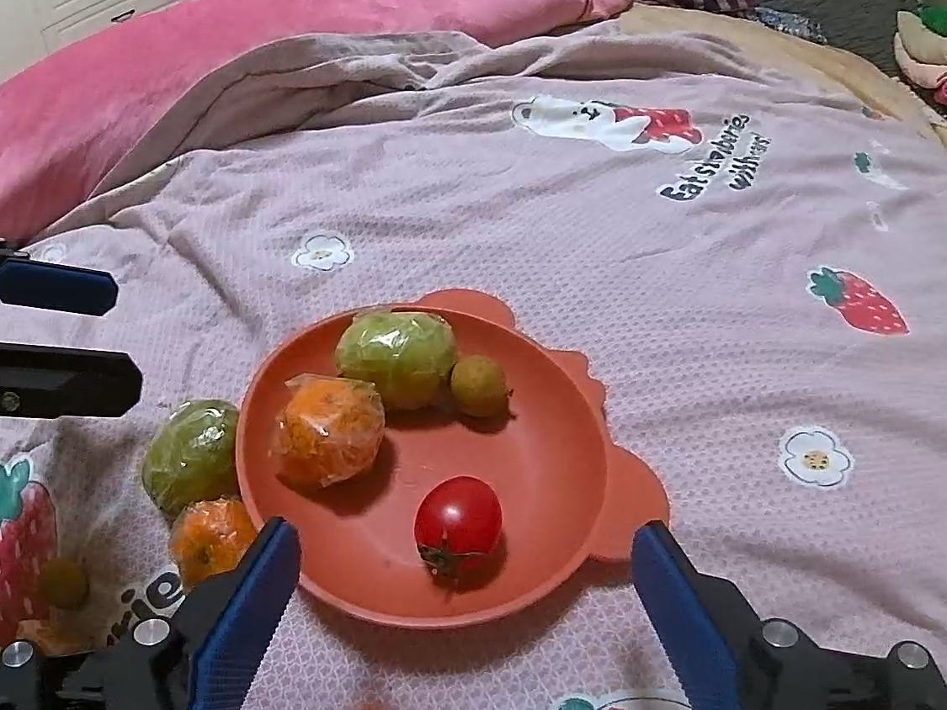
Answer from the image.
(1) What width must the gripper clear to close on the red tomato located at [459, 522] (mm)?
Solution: 30 mm
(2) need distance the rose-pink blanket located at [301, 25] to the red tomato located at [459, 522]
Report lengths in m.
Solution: 0.517 m
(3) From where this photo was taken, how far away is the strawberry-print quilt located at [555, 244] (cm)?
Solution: 27.9 cm
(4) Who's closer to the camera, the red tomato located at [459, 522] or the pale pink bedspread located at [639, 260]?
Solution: The red tomato
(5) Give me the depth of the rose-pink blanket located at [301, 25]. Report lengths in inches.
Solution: 16.2 in
